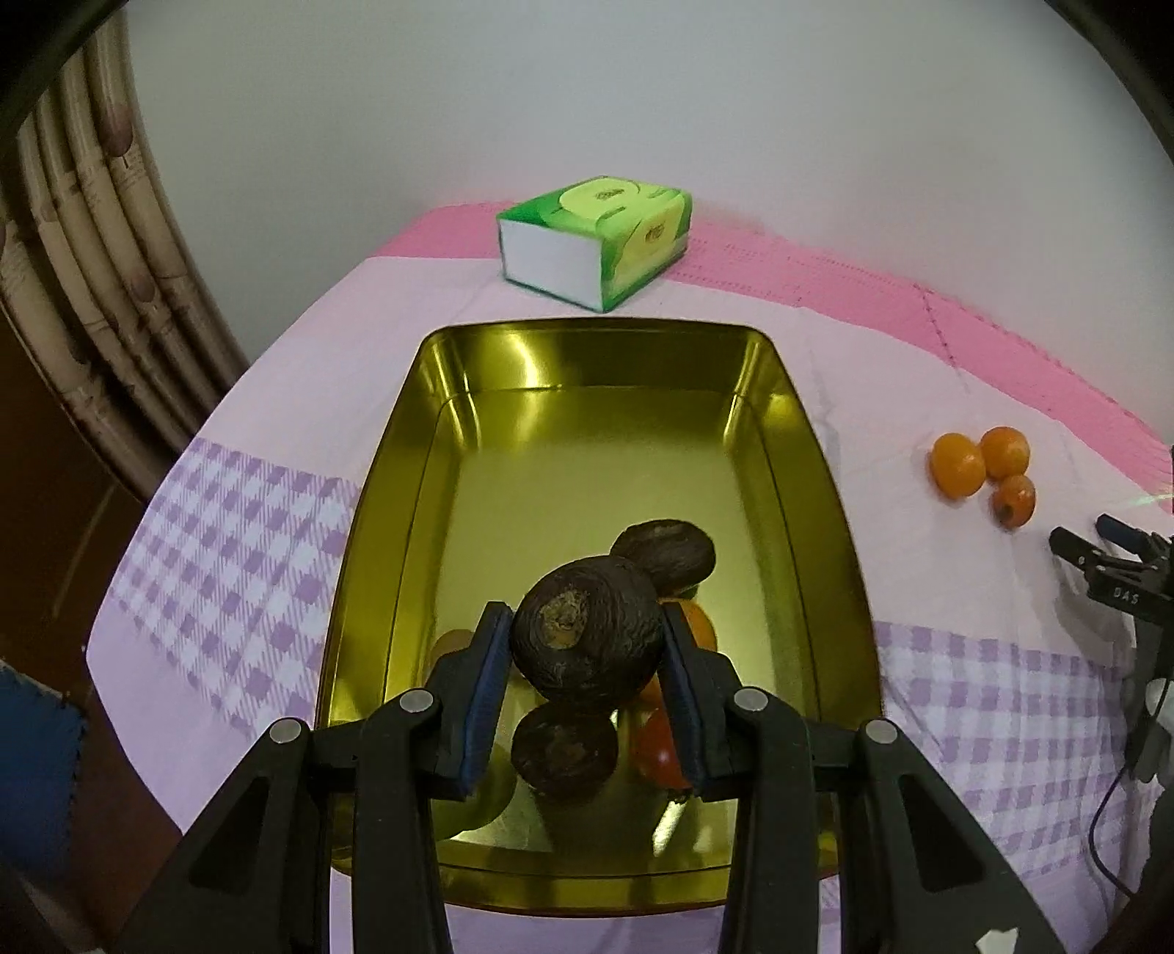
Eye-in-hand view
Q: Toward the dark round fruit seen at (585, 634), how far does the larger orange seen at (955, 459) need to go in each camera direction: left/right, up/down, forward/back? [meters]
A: 0.207 m left / 0.053 m down / 0.090 m back
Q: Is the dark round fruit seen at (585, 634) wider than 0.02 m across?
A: Yes
